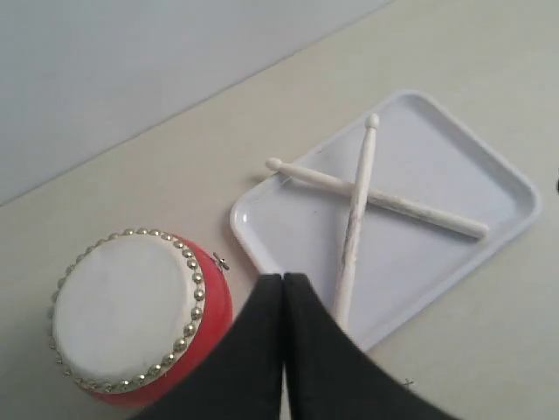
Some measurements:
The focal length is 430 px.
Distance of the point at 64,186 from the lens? 20.1 in.
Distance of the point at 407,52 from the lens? 20.6 in.
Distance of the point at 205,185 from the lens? 19.0 in.
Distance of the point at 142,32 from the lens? 16.8 in.
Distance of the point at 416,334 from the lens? 14.9 in.
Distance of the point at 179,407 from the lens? 2.4 in.
